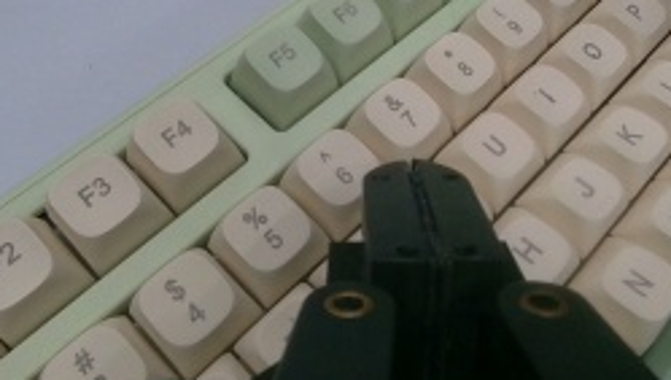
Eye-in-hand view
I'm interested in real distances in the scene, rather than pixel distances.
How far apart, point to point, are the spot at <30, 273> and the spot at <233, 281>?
About 3.5 cm.
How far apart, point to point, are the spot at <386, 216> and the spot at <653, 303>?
About 6.1 cm.
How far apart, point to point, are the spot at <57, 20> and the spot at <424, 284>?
About 16.3 cm.
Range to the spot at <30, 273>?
About 10.4 cm.
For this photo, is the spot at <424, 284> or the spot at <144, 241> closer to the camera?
The spot at <424, 284>.
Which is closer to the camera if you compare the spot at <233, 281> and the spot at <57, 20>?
The spot at <233, 281>.
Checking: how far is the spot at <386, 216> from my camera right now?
About 8.1 cm.
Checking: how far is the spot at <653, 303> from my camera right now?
About 10.7 cm.
